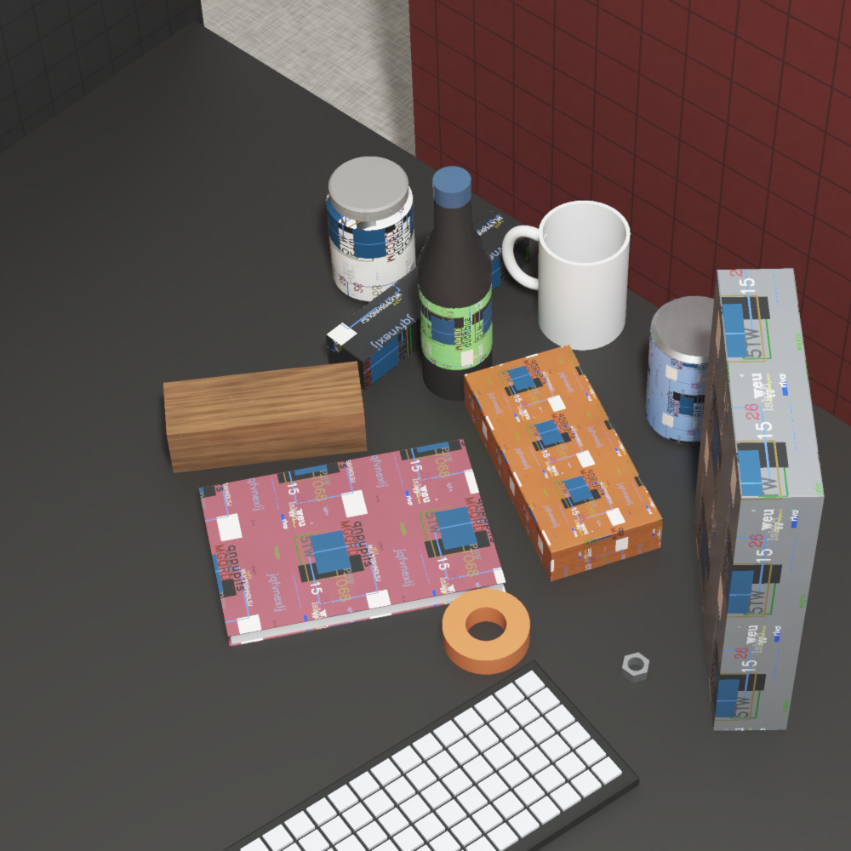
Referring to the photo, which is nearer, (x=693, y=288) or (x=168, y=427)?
(x=168, y=427)

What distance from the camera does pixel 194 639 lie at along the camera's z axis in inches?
71.85

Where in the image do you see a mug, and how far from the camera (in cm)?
(573,288), 195.0 cm

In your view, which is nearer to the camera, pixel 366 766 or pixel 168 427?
pixel 366 766

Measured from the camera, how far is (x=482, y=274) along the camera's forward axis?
187.4cm

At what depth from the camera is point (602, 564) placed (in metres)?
1.857

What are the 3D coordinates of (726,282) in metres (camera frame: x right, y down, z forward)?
(0.215, -0.102, 1.662)

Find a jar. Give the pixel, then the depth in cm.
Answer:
(370, 226), 197.6 cm

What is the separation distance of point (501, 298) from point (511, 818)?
1.745ft

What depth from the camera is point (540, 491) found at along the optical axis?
1.859 meters

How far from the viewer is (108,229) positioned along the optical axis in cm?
211.9

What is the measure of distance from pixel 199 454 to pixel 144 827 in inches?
13.40

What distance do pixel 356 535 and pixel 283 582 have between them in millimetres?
72

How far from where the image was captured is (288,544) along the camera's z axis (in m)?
1.864

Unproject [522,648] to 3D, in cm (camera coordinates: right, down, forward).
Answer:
(7.4, 17.2, 179.3)

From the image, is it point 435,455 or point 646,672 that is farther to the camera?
point 435,455

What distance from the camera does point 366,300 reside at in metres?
2.044

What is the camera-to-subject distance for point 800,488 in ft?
5.053

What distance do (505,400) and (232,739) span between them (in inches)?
14.58
